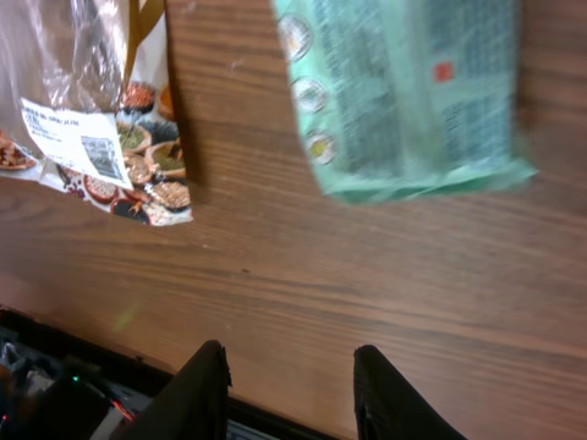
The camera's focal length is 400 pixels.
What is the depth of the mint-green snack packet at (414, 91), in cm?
12.2
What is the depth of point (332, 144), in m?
0.14
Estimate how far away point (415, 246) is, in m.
0.19
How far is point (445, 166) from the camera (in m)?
0.13
